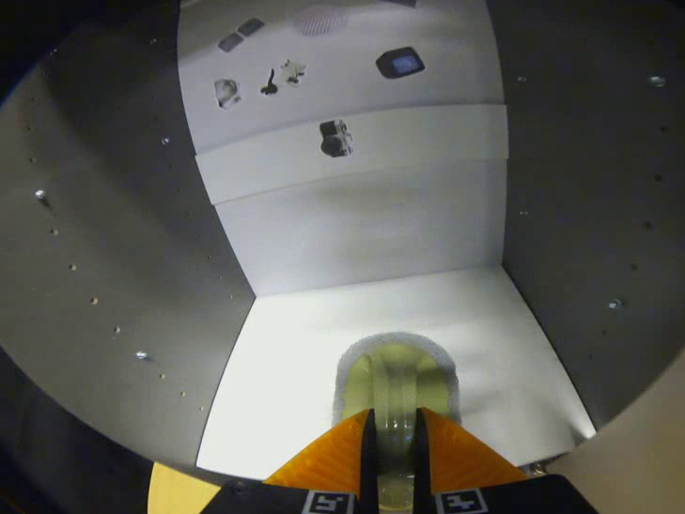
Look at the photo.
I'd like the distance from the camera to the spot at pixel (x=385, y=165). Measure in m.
Around 0.313 meters.

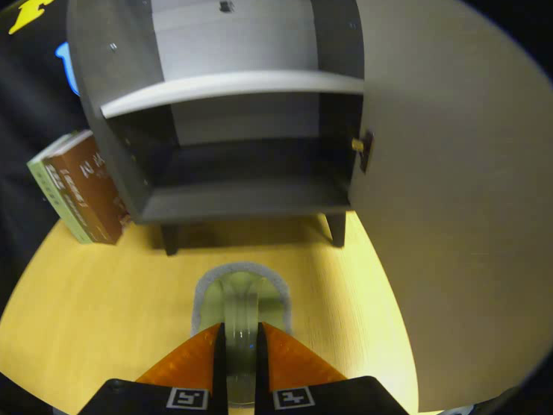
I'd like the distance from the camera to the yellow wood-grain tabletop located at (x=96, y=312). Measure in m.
Around 0.327 meters.

